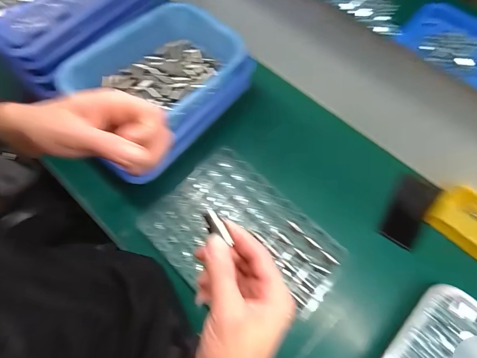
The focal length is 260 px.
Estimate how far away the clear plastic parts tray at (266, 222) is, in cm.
55.0
